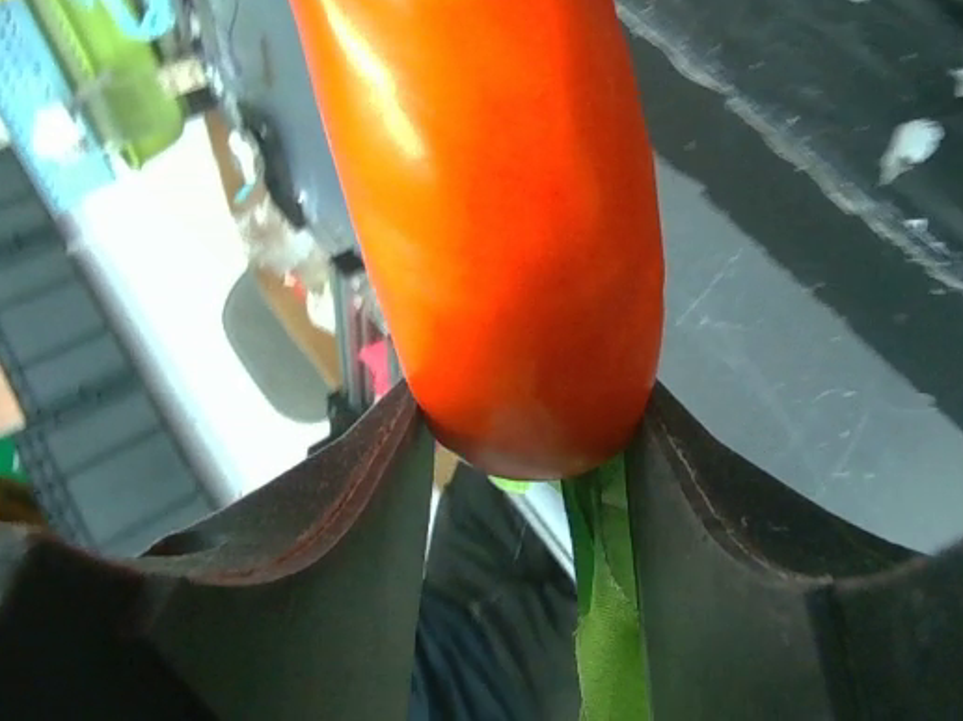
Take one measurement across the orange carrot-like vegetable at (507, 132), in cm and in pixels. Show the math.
Real span ≈ 3.6 cm
Edges: (338, 164), (640, 108)
Span in pixels = sqrt((640 - 338)^2 + (164 - 108)^2) = 307 px
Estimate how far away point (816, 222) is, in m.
0.321
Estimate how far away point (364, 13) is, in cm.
8.1
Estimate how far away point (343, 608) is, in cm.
7.1
